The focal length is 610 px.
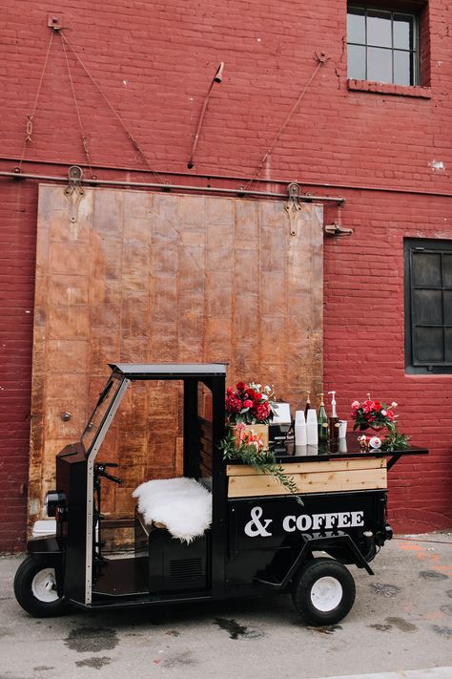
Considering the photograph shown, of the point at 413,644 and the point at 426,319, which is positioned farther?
the point at 426,319

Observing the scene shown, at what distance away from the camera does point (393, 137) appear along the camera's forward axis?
23.8ft

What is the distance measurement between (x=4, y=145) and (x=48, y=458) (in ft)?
10.6

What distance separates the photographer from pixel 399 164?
23.8 ft

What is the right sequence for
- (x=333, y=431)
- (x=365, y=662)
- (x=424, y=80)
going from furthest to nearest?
(x=424, y=80), (x=333, y=431), (x=365, y=662)

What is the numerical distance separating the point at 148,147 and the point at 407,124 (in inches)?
124

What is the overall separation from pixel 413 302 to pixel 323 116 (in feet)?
7.90

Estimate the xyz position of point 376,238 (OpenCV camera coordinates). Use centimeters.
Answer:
(176, -118, 710)

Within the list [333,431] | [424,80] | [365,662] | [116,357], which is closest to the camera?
[365,662]

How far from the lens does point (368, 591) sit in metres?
5.23

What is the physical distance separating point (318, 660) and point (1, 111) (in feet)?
19.2

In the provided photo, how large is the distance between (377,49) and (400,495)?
5381 mm

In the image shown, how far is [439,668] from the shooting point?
3.84m

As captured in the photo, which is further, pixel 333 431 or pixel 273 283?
pixel 273 283

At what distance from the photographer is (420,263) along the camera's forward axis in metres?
7.28

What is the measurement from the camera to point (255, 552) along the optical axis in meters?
4.46

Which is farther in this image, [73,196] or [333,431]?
[73,196]

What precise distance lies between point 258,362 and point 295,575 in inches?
102

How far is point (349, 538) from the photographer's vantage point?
4570 millimetres

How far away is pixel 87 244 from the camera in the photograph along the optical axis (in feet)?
20.6

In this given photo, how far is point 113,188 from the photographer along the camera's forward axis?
21.2ft

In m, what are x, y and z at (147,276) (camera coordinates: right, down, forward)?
(-0.83, -0.66, 6.41)

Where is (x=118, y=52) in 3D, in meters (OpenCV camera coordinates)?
(-1.16, -3.12, 6.59)
